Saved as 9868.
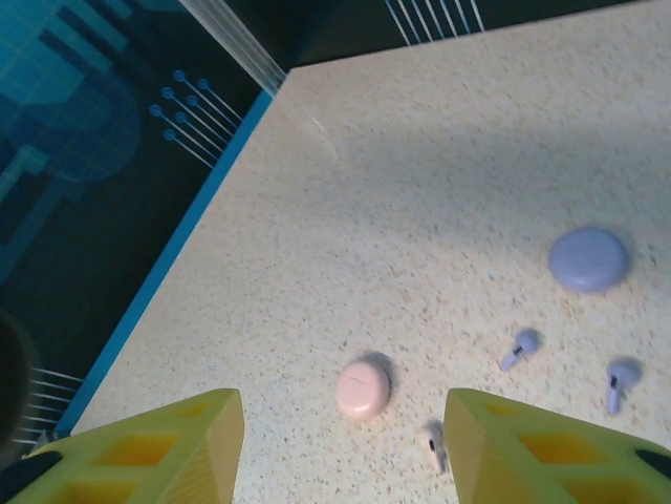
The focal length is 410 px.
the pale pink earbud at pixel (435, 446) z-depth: 0.30 m
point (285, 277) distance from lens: 0.49 m
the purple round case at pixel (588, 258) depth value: 0.29 m
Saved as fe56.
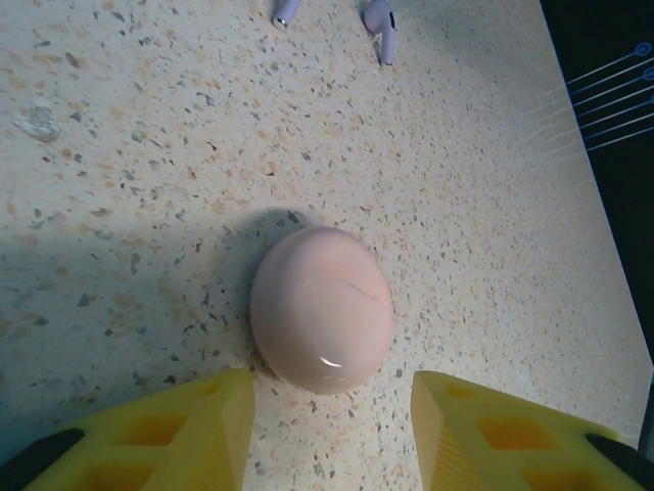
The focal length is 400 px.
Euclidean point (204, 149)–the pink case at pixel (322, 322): 0.06 m
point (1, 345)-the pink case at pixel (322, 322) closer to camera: Point (1, 345)
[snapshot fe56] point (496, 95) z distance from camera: 0.33 m
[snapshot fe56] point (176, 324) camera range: 0.10 m
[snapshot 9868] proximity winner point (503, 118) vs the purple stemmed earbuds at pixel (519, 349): The purple stemmed earbuds at pixel (519, 349)
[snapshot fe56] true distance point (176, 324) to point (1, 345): 0.03 m
